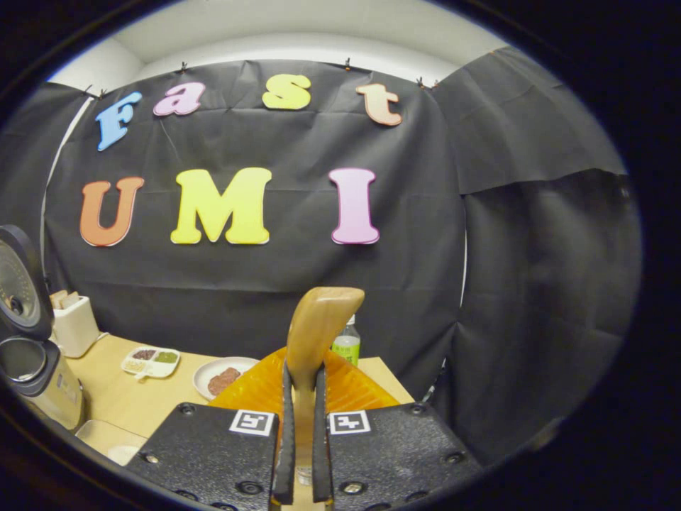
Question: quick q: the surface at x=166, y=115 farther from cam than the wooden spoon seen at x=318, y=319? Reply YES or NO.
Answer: YES

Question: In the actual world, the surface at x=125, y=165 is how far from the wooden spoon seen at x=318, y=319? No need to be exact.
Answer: The distance from the surface at x=125, y=165 to the wooden spoon seen at x=318, y=319 is 97 cm.

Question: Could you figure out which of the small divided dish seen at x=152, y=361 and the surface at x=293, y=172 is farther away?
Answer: Looking at the small divided dish seen at x=152, y=361 and the surface at x=293, y=172, the one further back is the surface at x=293, y=172.

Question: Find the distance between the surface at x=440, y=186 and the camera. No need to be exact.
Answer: From the look of it, the surface at x=440, y=186 is 78 cm from the camera.

